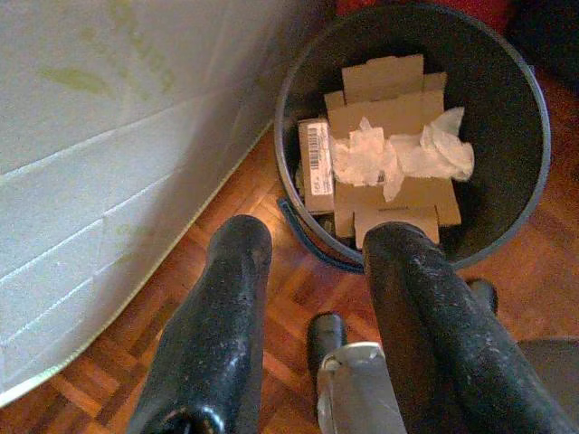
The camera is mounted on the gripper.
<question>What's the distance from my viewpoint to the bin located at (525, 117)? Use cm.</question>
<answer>41.3</answer>
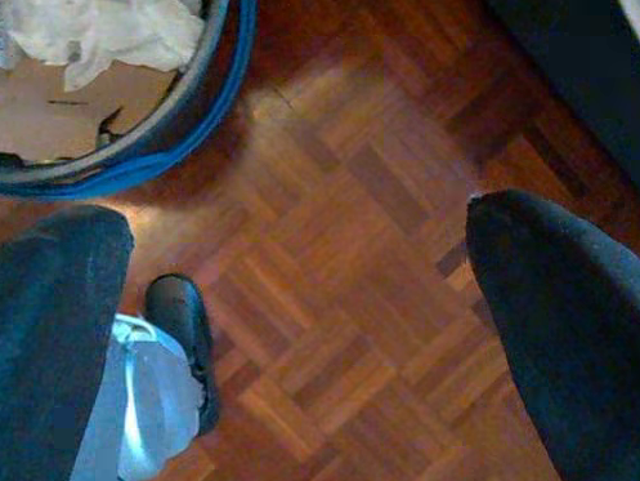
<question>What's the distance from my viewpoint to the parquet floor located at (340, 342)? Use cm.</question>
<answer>65.4</answer>
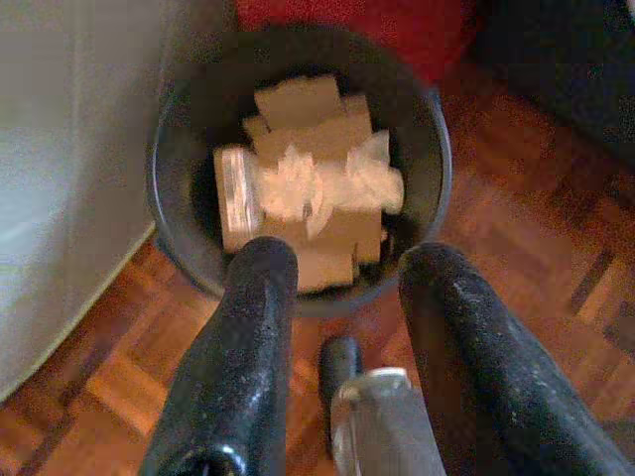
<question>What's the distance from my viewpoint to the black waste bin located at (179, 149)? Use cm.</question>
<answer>44.2</answer>
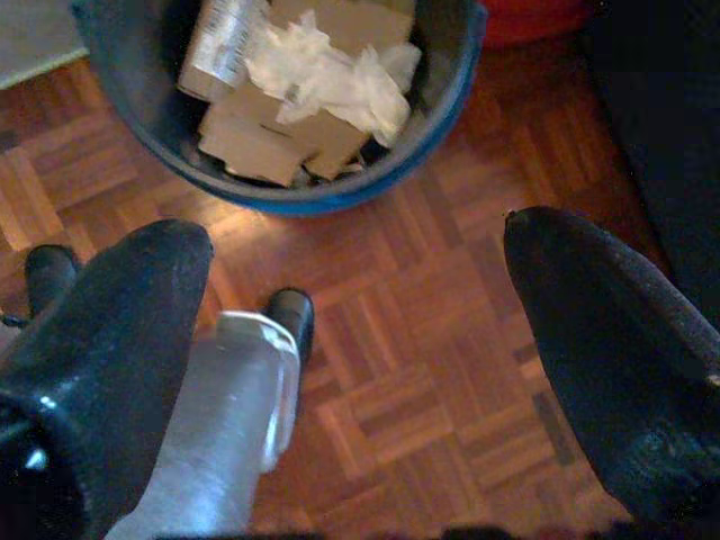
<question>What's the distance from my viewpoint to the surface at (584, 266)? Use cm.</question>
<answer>7.3</answer>
